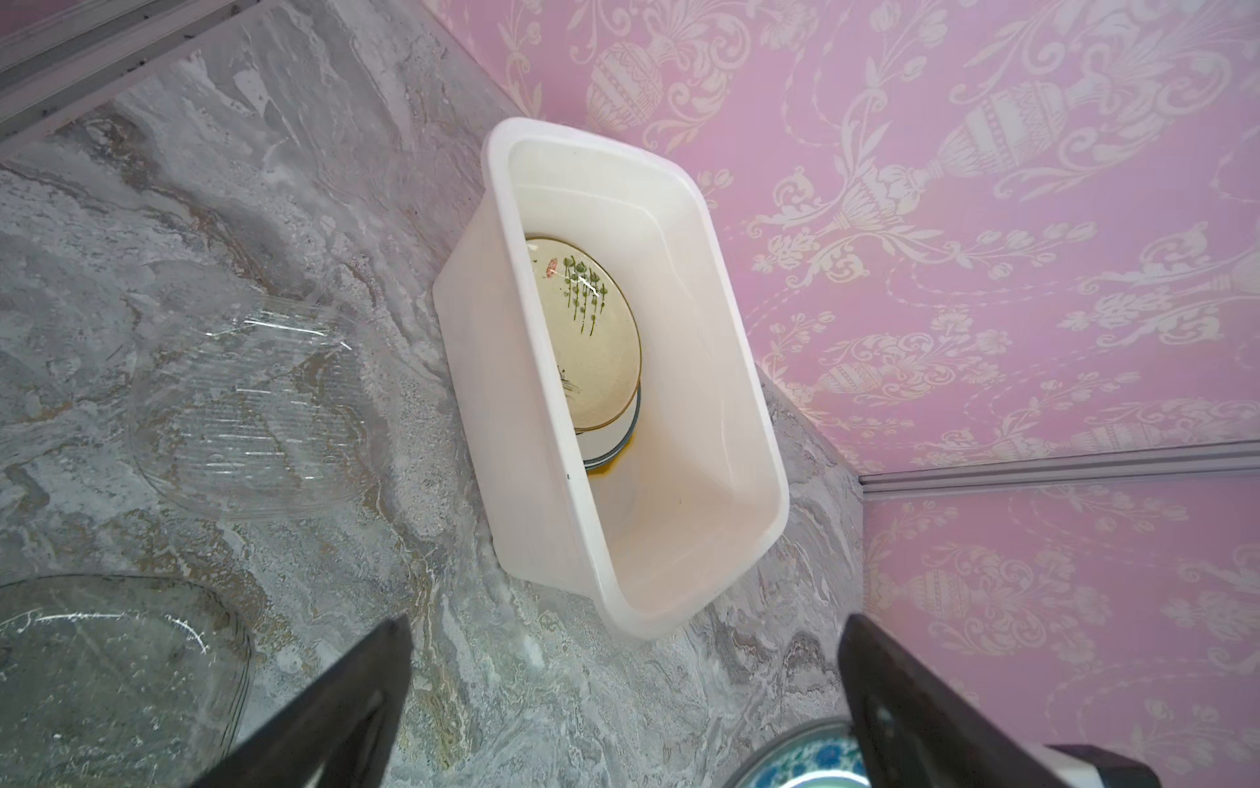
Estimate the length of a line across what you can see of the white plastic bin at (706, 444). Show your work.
Physical size ≈ 32.6 cm
Opposite edges: (542, 122), (668, 630)
Size in the image = sqrt((668 - 542)^2 + (630 - 122)^2) = 523 px
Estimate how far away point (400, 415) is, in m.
0.371
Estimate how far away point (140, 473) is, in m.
0.267
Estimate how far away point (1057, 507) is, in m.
0.749
